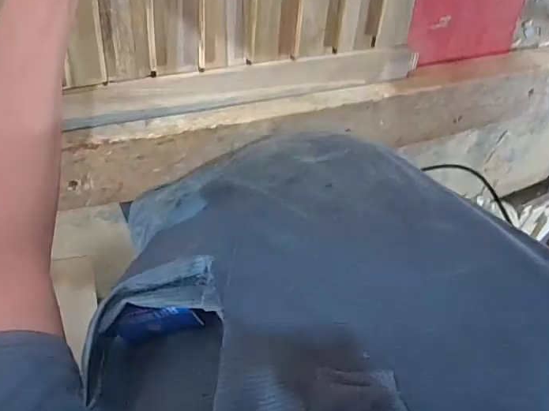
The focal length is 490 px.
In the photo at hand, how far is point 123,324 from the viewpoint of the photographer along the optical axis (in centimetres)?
26.9

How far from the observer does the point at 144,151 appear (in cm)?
50.6

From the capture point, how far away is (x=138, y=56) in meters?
0.455

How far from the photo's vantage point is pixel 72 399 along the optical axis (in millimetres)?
233

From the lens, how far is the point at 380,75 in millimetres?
573

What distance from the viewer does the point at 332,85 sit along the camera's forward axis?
56.1 centimetres

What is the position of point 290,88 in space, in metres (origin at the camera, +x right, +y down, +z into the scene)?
(0.019, -0.133, 0.542)

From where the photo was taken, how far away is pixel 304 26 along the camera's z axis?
0.491m

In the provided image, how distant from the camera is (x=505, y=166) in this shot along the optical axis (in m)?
2.379

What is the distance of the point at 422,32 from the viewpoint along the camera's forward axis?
57.0 centimetres

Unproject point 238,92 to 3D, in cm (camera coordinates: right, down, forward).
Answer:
(-3.9, -12.3, 51.9)

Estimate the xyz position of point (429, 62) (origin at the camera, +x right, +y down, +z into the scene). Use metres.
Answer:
(0.209, -0.184, 0.608)
